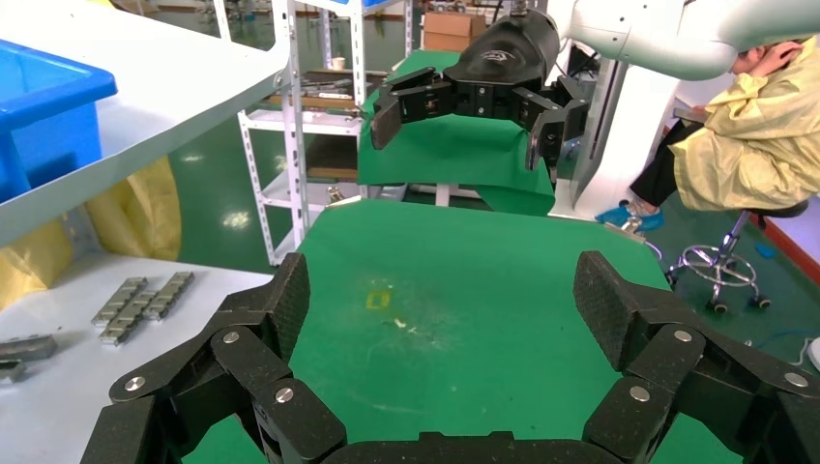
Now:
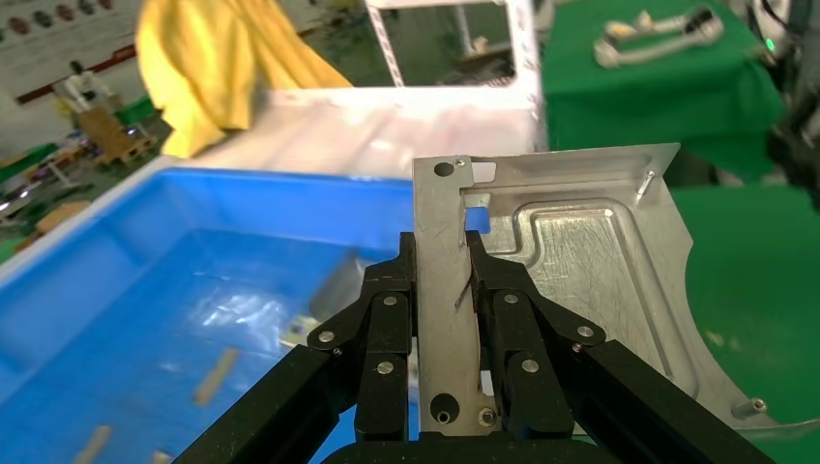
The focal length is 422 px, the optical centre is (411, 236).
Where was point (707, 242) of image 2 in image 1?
[401, 243]
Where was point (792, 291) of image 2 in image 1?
[443, 288]
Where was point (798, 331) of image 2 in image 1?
[433, 318]
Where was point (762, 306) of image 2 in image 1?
[417, 298]
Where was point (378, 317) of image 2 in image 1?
on the gripper
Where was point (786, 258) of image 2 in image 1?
[451, 263]
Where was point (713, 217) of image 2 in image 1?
[414, 225]
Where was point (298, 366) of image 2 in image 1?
on the gripper
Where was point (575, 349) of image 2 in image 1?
on the gripper
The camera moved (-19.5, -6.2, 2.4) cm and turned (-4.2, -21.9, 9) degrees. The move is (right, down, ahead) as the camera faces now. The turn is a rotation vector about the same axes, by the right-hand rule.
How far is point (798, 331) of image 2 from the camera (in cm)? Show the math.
In image 1: (433, 318)
Lens distortion: small
Corrected for the turn = (433, 318) rotated by (4.2, 21.9, -9) degrees = (617, 275)
Shift in x = 617 - 798 = -181 px
Pixels from centre = 617 - 411 = 206 px
Depth = (focal length * move right - pixels from centre * move ahead) / shift = (422 * (-19.5) - 206 * 2.4) / (-181) = (-8229 - 494.4) / (-181) = -8723.4 / (-181) = 48.2 cm
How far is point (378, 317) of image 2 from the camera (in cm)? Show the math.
In image 1: it moves with the camera, so can't triangulate
Depth by eye ~ 11.5 cm
